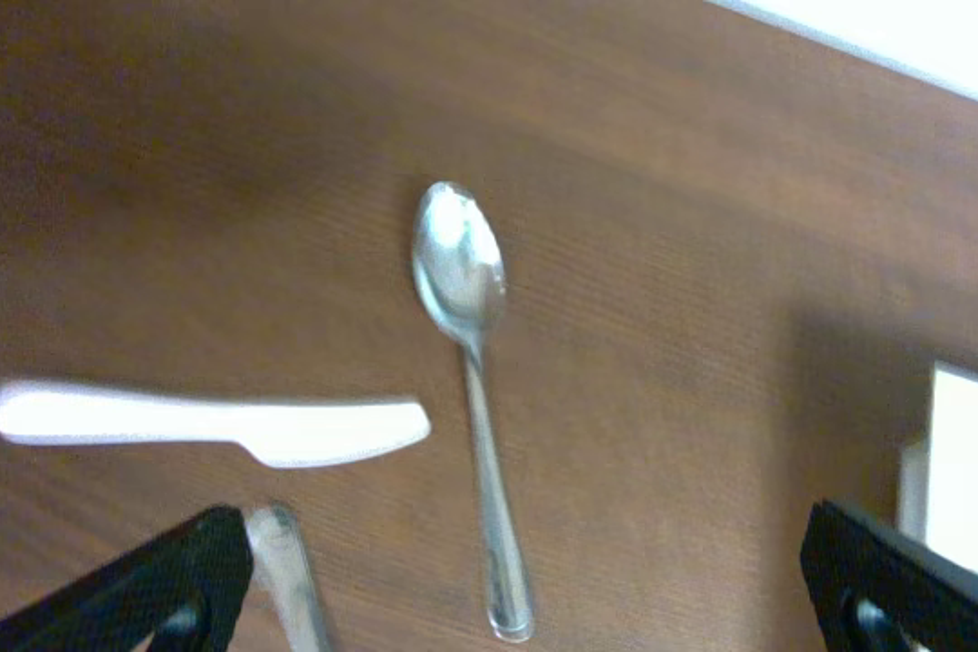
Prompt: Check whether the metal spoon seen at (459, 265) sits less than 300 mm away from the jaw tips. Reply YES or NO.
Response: YES

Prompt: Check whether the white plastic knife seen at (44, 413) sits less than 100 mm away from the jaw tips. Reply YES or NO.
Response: NO

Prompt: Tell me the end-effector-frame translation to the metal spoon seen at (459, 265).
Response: 33 mm left, 22 mm down, 187 mm forward

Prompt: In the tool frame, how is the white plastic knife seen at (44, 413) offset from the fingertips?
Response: 202 mm left, 66 mm down, 130 mm forward

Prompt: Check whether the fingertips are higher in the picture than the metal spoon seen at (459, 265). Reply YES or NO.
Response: NO

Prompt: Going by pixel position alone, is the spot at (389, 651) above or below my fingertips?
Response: below

